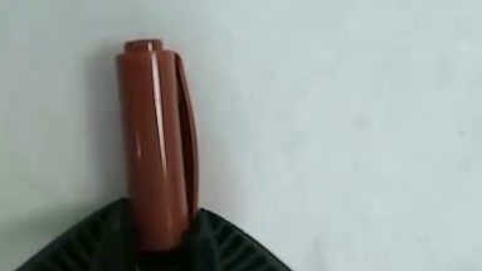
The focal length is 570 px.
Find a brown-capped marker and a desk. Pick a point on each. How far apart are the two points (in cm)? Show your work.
Brown-capped marker: at (159, 132), depth: about 12.1 cm
Desk: at (371, 18), depth: about 14.5 cm
Difference in the image plane: about 6.1 cm
Depth difference = 14.5 - 12.1 = 2.4 cm
Straight-line distance = sqrt(difference in the image plane^2 + depth difference^2) = sqrt(6.1^2 + 2.4^2) = 6.6 cm
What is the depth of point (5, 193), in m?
0.144
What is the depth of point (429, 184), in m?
0.152
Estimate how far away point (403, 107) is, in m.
0.149
